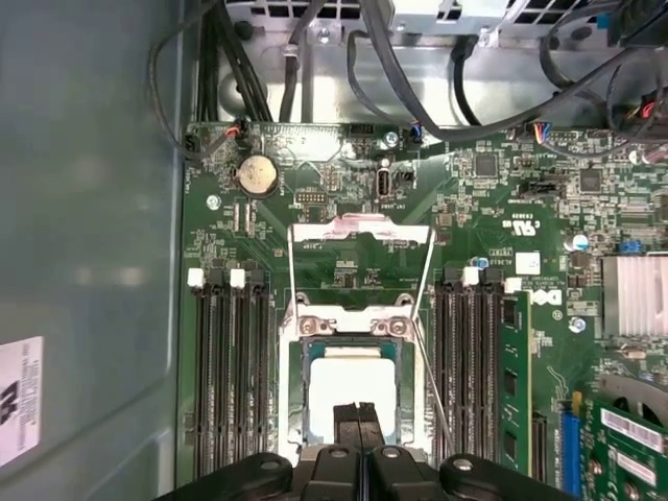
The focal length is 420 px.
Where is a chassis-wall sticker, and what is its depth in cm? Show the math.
Location: (18, 398)
Edges: (21, 340), (21, 454)
Size in pixels = 454 - 340 = 114 px
Physical size ≈ 3.0 cm
Distance = focal length · physical size / size in pixels = 420 · 3.0 / 114 = 11.1 cm
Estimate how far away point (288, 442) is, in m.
0.212
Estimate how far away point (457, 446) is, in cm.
21.3
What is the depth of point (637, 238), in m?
0.224
